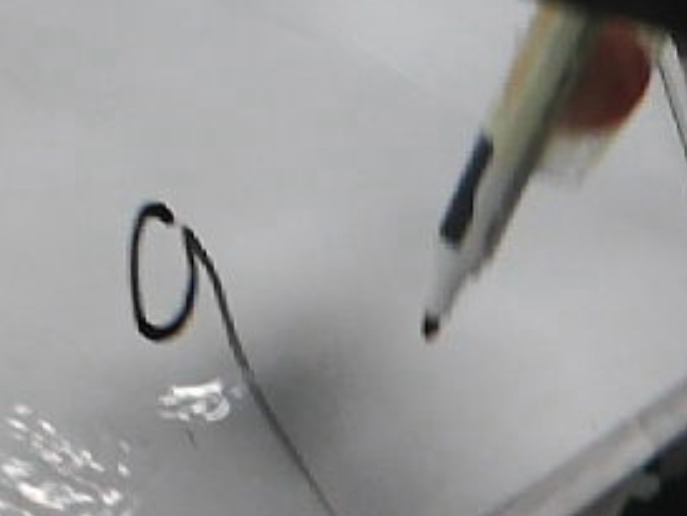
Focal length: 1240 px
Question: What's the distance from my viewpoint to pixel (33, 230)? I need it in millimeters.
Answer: about 284 millimeters

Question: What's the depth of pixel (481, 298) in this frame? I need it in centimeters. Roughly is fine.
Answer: about 43 centimeters

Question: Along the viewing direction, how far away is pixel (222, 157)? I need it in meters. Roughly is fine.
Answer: about 0.34 meters

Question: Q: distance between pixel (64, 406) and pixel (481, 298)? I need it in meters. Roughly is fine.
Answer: about 0.18 meters

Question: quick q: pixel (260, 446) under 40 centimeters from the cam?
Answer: yes

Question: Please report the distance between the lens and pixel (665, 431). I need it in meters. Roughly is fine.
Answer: about 0.51 meters

